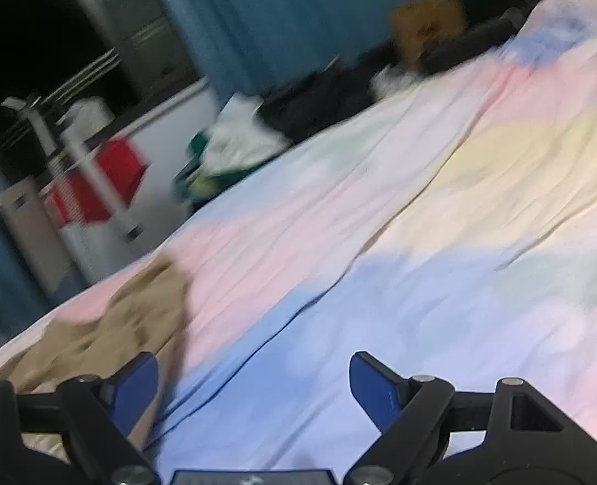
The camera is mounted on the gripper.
Guess how far the spot at [427, 115] is from the lens.
Answer: 62.3cm
What's the distance to the spot at [0, 336] from the camera position?
Answer: 156.6cm
Find the depth of the spot at [40, 287].
Answer: 99.1cm
What is the direct line distance between the spot at [238, 481] and the spot at [382, 135]?
Answer: 63.0cm
I wonder if the spot at [238, 481] is further away from the camera than the spot at [517, 349]. Return a boolean.
Answer: false
